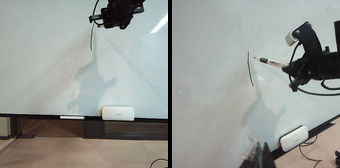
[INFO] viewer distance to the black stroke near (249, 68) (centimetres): 52
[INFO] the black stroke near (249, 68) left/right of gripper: left
